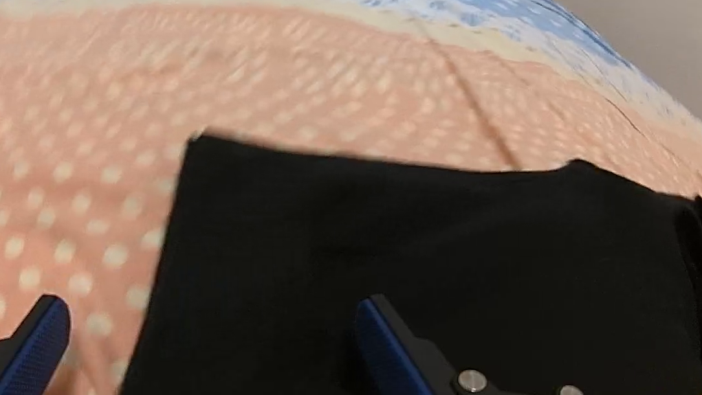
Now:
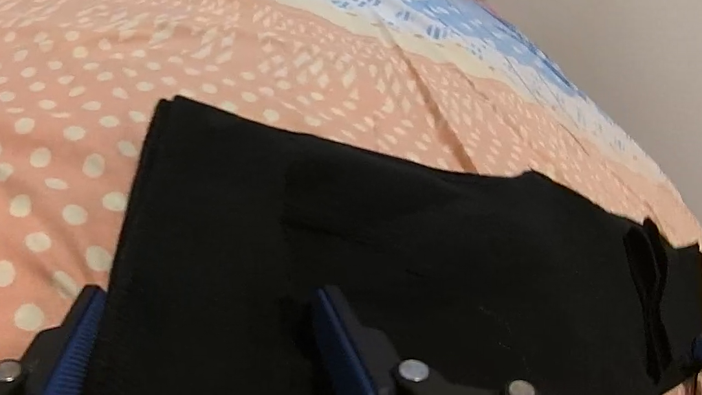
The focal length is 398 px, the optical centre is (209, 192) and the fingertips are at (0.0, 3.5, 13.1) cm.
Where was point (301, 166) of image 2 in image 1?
[335, 187]
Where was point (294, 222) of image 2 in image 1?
[329, 247]
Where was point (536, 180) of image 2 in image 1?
[581, 169]
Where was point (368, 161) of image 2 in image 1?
[405, 174]
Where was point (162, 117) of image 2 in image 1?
[191, 153]
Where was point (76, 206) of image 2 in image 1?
[116, 247]
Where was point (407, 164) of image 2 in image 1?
[446, 171]
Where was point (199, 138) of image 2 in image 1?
[229, 170]
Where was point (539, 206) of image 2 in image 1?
[586, 197]
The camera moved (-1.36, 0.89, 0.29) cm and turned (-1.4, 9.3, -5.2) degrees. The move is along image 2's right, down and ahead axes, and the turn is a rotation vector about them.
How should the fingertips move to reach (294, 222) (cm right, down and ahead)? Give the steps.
Match in image 1: (329, 247)
Lens distortion: small
Without the rotation = (329, 247) rotated by (1.4, -9.3, 5.2) degrees = (256, 243)
Disparity in x = 256 - 294 = -38 px
Pixels from centre = 256 - 209 = 47 px
Depth = (focal length · move right - pixels from centre · move ahead) / disparity = (398 · (-1.36) - 47 · 0.29) / (-38) = (-541.28 - 13.63) / (-38) = -554.91 / (-38) = 14.6 cm
Right of the camera = (x - centre x) · depth / focal length = (294 - 209) · 14.6 / 398 = 3.1 cm
Down from the camera = (y - centre y) · depth / focal length = (222 - 192) · 14.6 / 398 = 1.1 cm
Offset = (right, down, depth) - fingertips = (3.1, 1.1, 14.6) - (0.0, 3.5, 13.1) = (3.1, -2.4, 1.5) cm
Between the fingers? no
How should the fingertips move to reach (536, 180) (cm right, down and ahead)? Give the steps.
Match in image 1: (581, 169)
Lens distortion: too large to triangulate
Depth by eye ≈ 19.6 cm
Right of the camera ≈ 21.5 cm
Down from the camera ≈ -0.8 cm
Offset = (right, down, depth) - fingertips = (21.5, -0.8, 19.6) - (0.0, 3.5, 13.1) = (21.5, -4.3, 6.5) cm
Between the fingers? no
